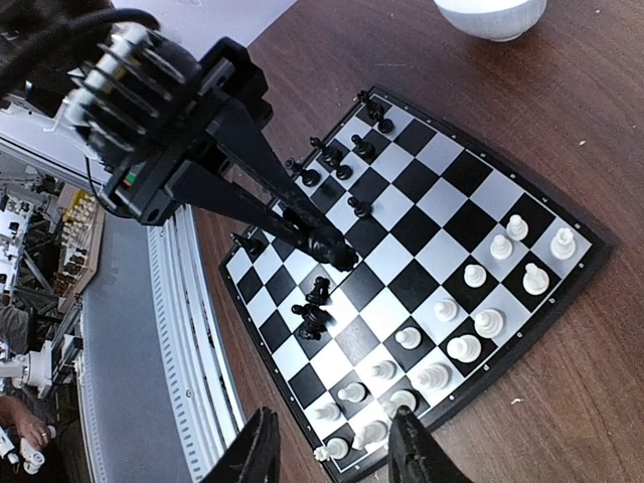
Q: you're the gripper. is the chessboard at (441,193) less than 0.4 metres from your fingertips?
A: Yep
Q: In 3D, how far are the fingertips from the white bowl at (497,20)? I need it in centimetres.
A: 32.2 centimetres
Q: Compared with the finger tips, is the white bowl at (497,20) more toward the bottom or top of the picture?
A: Top
